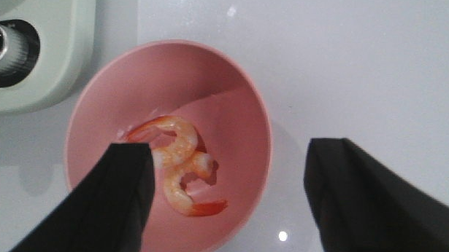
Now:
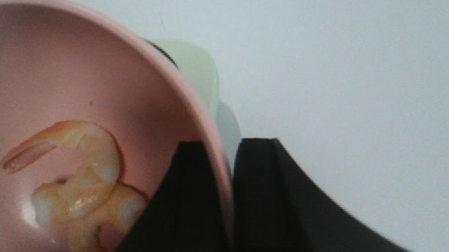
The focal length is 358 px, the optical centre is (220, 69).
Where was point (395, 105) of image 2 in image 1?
out of view
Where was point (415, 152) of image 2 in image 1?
out of view
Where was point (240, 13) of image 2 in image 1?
out of view
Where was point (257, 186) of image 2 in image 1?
on the gripper
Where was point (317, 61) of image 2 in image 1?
out of view
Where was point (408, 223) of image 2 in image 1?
out of view
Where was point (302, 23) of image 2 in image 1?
out of view
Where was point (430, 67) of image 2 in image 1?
out of view
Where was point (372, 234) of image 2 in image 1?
on the gripper
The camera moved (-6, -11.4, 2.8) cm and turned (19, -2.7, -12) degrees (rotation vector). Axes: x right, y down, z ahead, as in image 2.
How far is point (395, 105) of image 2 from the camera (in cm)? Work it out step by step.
Same point in image 1: out of view, so can't triangulate
Depth by eye ≈ 34.3 cm
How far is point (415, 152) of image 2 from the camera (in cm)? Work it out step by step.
Same point in image 1: out of view, so can't triangulate
Depth by eye ≈ 31.7 cm
